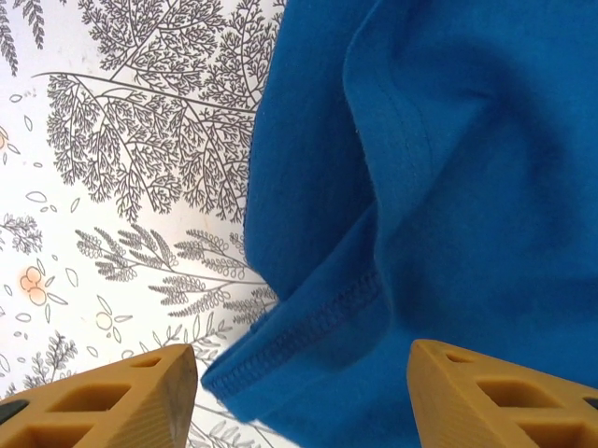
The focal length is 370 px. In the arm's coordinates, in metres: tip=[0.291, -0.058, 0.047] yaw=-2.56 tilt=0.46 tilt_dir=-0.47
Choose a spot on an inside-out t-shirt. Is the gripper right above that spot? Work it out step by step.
Inside-out t-shirt: pixel (448, 187)
Where the gripper would land: (316, 336)
Gap right in the picture ≈ 0.039 m
Gap up in the picture ≈ 0.045 m
Picture right, in the arm's axes = (cos(yaw), sin(yaw)) = (cos(-2.56), sin(-2.56)) = (-0.836, -0.549)
Picture up, in the arm's axes = (-sin(yaw), cos(yaw)) = (0.549, -0.836)
Move = gap right * picture right + gap up * picture up = 0.039 * (-0.836, -0.549) + 0.045 * (0.549, -0.836) = (-0.008, -0.059) m
Target = tip + move = (0.291, -0.058) + (-0.008, -0.059) = (0.283, -0.117) m
Distance to move = sqrt((-0.008)^2 + (-0.059)^2) = 0.060 m
Lined up (within 0.02 m)? 0.060 >= 0.02, so no
